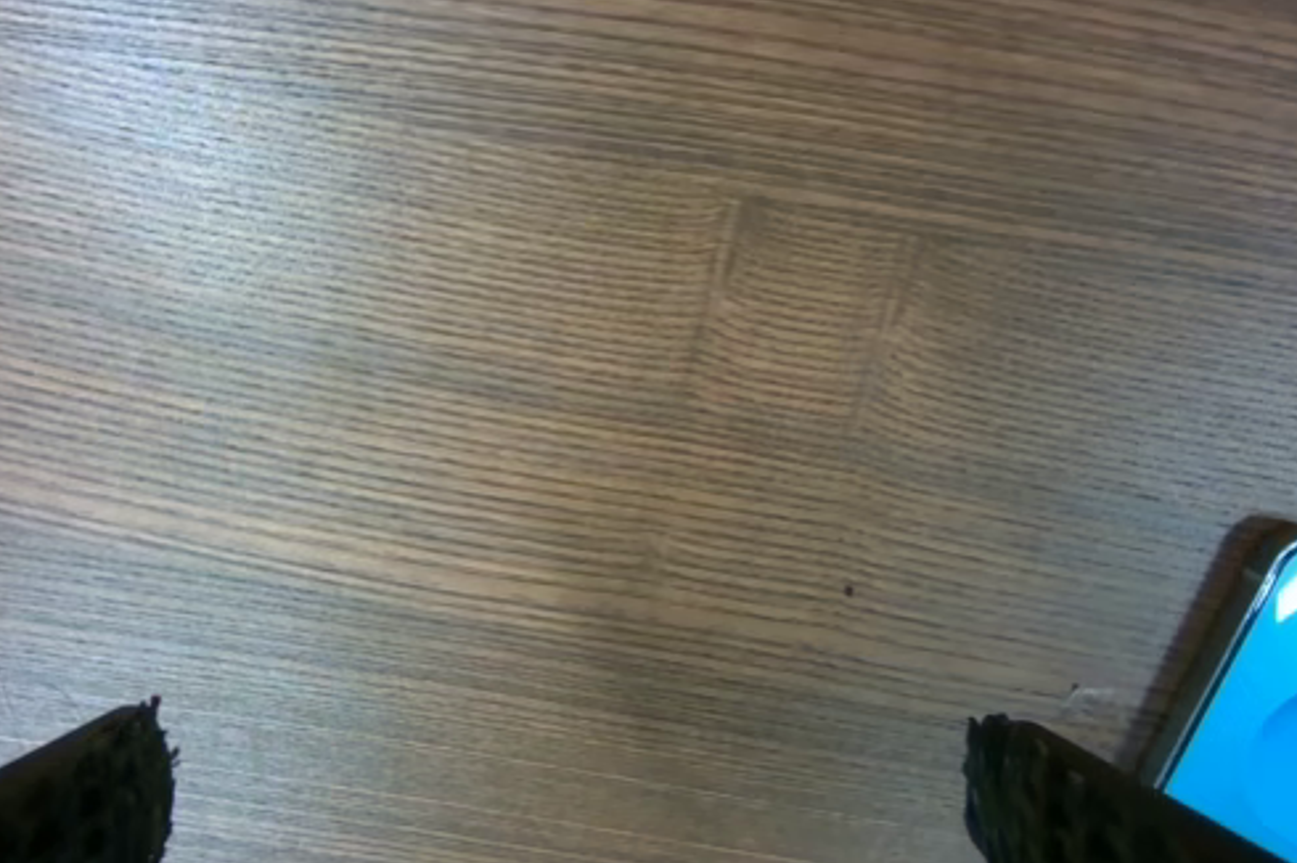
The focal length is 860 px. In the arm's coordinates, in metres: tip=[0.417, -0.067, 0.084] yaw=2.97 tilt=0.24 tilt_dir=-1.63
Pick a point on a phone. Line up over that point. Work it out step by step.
Phone: pixel (1293, 758)
Where the gripper would land: (594, 517)
Offset right in the picture: about 0.158 m
Offset up in the picture: about -0.053 m
Picture right, in the arm's axes = (cos(yaw), sin(yaw)) = (cos(2.97), sin(2.97)) = (-0.985, 0.171)
Picture up, in the arm's axes = (-sin(yaw), cos(yaw)) = (-0.171, -0.985)
Move = offset right * picture right + offset up * picture up = 0.158 * (-0.985, 0.171) + (-0.053) * (-0.171, -0.985) = (-0.147, 0.079) m
Target = tip + move = (0.417, -0.067) + (-0.147, 0.079) = (0.270, 0.012) m
Length of the move = sqrt((-0.147)^2 + 0.079^2) = 0.167 m
Lined up before the move (within 0.02 m)? 0.167 >= 0.02, so no
